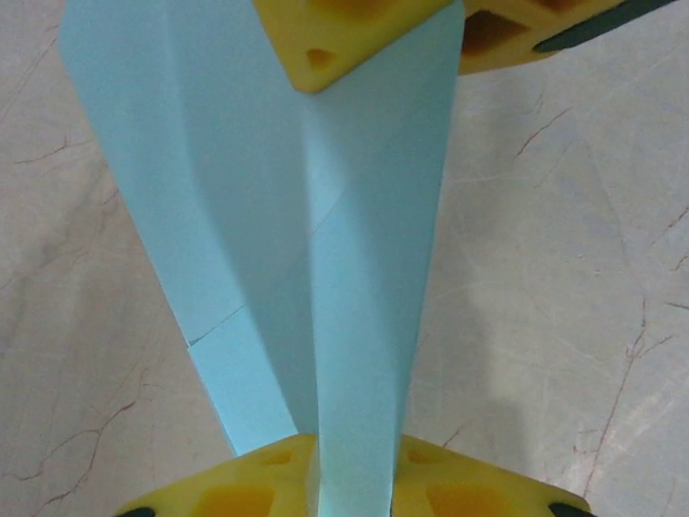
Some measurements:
### The creased light turquoise-blue paper plane at pixel (282,203) - up or down from the tool axis in the wrist image? Format: JSON
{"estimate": "up"}

### How much more forward travel do the fingers need to be level with the creased light turquoise-blue paper plane at pixel (282,203), in mm? A rough figure will do. Format: JSON
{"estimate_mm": 33}

### Should the end effector go left or right so it's aligned with the creased light turquoise-blue paper plane at pixel (282,203)? Format: JSON
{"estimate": "left"}

